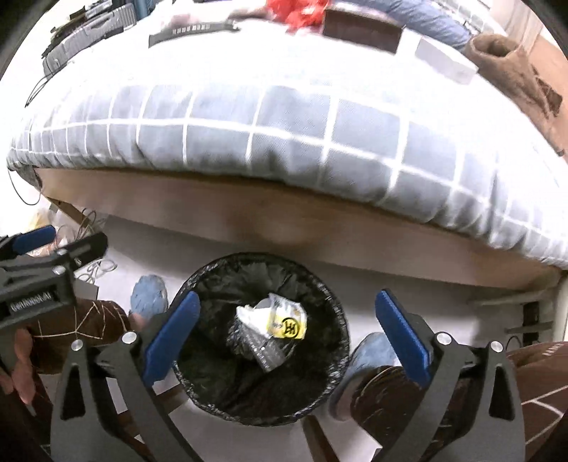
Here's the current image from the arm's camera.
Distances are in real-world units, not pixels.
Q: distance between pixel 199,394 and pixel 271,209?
Roughly 11.6 inches.
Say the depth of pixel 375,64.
Roughly 5.0 inches.
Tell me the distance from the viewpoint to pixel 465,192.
Roughly 4.9 inches.
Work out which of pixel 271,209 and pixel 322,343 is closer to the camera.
Pixel 271,209.
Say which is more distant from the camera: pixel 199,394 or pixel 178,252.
Pixel 178,252.
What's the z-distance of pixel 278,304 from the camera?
Roughly 17.2 inches.
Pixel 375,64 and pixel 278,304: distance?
Roughly 16.9 inches.
